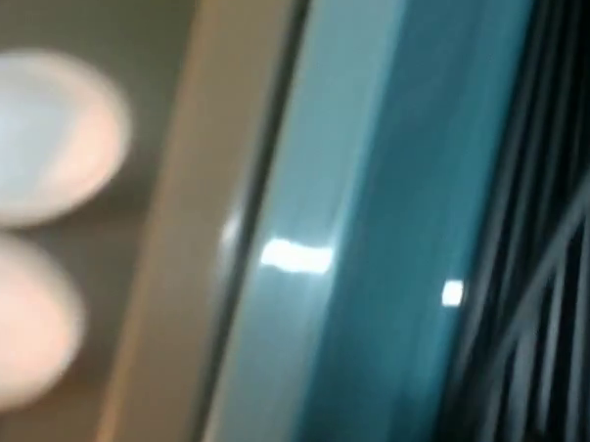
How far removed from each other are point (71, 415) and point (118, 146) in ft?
0.208

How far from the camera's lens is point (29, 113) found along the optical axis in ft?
0.671

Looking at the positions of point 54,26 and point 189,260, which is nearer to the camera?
point 189,260

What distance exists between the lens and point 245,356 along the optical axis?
0.135 metres

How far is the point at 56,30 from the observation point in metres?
0.221

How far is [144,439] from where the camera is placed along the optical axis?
0.136 meters

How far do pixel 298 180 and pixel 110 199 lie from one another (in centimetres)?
8.9

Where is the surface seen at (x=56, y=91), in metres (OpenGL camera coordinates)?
(-0.052, 0.028, -0.204)

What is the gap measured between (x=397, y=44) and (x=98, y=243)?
0.101m

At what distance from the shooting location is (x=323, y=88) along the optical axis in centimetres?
13.6

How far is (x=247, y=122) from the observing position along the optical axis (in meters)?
0.137

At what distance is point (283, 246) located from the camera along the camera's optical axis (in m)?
0.134

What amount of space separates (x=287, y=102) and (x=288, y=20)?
0.013 m

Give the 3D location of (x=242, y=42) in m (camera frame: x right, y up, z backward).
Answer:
(-0.008, 0.027, -0.138)

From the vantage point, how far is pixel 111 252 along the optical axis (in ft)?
0.697

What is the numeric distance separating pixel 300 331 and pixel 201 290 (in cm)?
1.6

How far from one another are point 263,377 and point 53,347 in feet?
0.261

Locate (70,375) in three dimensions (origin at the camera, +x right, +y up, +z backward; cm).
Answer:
(-5.2, -3.6, -21.1)

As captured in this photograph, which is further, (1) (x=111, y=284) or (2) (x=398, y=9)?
(1) (x=111, y=284)

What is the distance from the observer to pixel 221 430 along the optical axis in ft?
0.441
